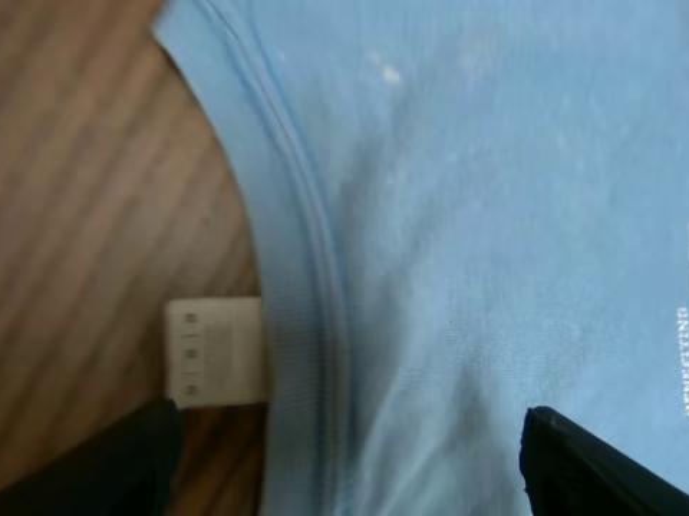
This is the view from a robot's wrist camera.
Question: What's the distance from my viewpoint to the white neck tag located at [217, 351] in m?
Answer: 0.122 m

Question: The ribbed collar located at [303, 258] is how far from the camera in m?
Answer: 0.128 m

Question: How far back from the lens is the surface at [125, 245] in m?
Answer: 0.119 m

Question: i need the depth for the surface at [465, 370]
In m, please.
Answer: 0.135 m

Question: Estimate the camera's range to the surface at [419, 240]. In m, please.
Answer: 0.135 m

